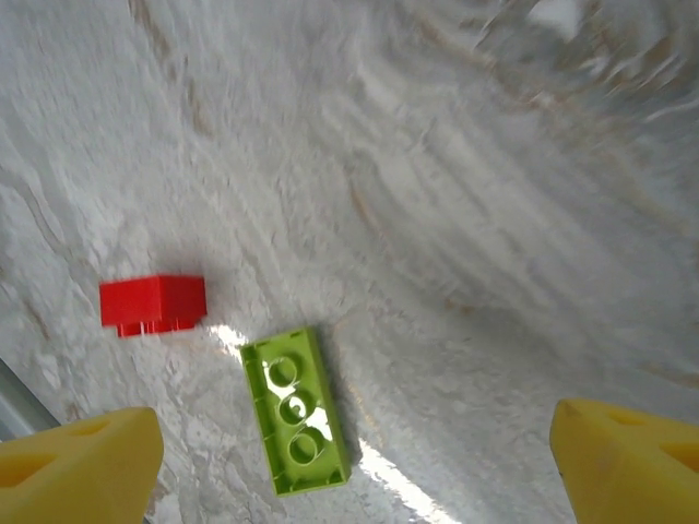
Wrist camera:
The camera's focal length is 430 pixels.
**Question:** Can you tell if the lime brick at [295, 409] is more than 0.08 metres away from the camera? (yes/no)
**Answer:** Yes.

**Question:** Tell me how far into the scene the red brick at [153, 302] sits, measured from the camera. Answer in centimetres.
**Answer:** About 17.3 centimetres.

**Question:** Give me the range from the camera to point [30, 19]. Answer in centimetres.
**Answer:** About 24.5 centimetres.

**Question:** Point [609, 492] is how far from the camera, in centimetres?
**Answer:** About 7.4 centimetres.

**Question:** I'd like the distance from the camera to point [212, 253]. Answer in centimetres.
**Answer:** About 20.4 centimetres.

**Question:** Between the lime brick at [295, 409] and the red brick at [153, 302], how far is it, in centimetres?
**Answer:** About 7.3 centimetres.

